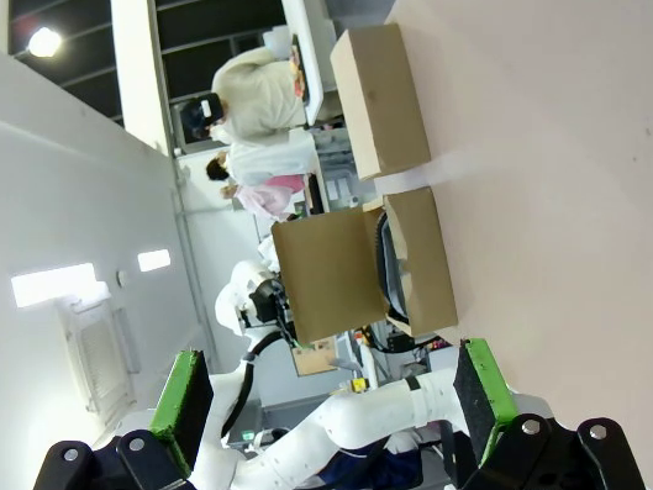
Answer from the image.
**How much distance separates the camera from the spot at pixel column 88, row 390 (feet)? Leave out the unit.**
8.1

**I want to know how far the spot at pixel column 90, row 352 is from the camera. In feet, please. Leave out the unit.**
8.8

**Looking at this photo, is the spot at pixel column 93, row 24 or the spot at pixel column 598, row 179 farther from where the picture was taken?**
spot at pixel column 93, row 24

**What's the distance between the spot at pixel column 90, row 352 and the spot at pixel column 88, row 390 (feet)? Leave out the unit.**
1.0

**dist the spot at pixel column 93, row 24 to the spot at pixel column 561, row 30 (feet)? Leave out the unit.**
21.3

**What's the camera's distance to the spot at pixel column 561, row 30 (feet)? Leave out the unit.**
1.0

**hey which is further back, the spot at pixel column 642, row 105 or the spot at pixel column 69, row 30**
spot at pixel column 69, row 30

